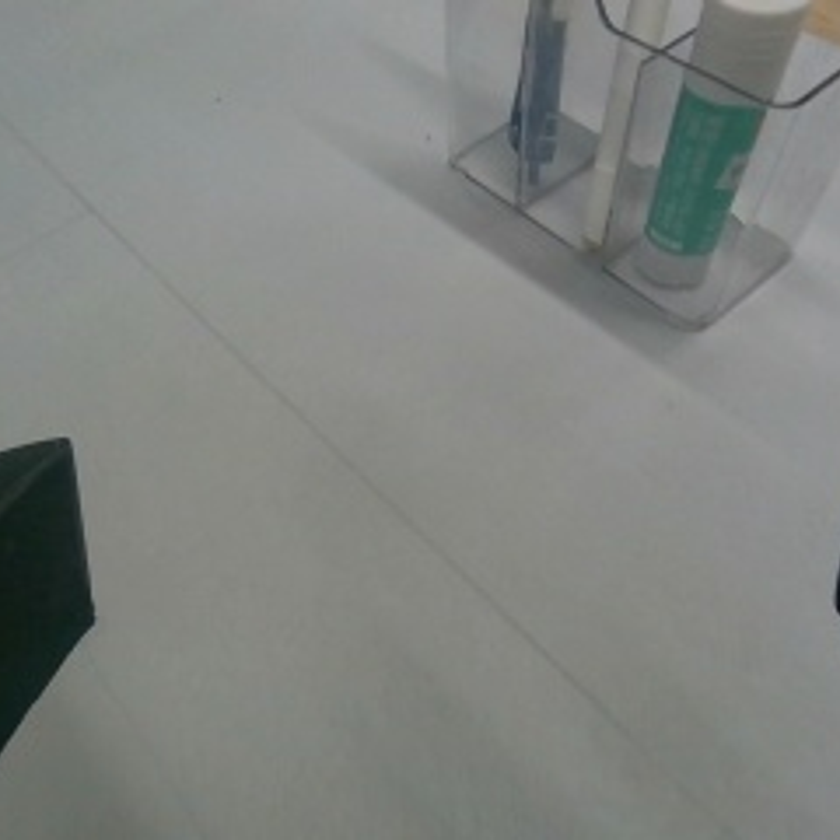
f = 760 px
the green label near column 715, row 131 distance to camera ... 20.1cm.
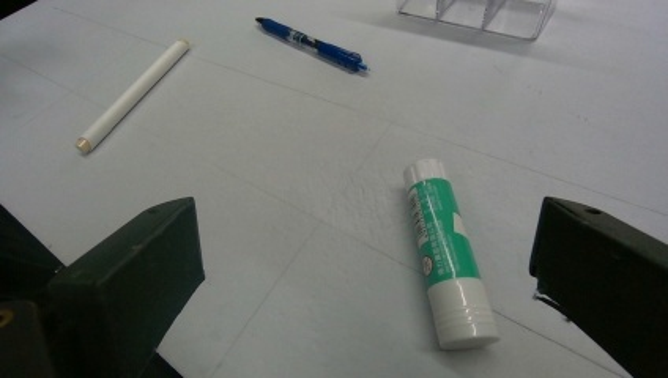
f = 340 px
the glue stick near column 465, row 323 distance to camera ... 15.0cm.
